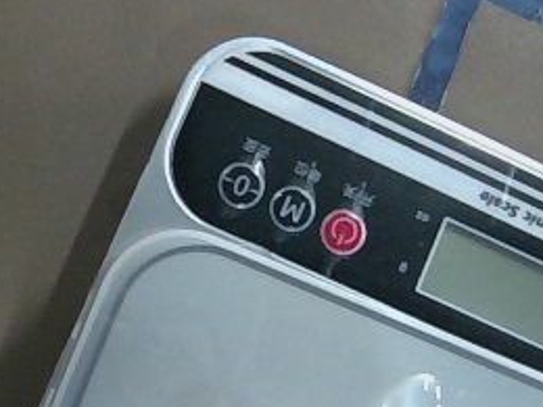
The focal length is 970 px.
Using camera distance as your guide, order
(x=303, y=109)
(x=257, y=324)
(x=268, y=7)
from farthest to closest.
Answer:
(x=268, y=7) > (x=303, y=109) > (x=257, y=324)

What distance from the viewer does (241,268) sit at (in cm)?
23.3

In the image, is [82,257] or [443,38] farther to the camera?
[443,38]

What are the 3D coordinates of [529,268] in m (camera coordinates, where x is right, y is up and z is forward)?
(0.067, -0.017, 0.265)

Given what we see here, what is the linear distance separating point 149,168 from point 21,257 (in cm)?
4.4

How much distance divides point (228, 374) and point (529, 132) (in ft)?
0.393

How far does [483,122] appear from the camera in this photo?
288mm

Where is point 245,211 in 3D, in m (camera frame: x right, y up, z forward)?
(-0.007, -0.002, 0.247)

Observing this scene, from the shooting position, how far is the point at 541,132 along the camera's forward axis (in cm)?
29.2

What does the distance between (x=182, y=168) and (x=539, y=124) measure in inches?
4.37

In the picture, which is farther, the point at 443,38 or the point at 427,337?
the point at 443,38

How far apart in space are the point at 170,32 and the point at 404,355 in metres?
0.107

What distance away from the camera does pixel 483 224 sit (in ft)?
0.862

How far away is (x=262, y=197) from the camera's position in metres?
0.249

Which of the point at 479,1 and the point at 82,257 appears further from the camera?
the point at 479,1

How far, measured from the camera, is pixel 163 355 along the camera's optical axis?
8.99 inches

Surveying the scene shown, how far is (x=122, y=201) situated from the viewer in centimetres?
26.1

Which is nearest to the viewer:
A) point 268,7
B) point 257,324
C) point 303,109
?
point 257,324

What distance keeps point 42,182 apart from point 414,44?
0.113m

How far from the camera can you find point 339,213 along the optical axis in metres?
0.253

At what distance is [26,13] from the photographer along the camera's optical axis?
0.259 m

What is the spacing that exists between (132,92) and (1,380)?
0.280 ft

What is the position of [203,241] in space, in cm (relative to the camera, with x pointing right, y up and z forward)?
(-1.6, -0.9, 23.1)
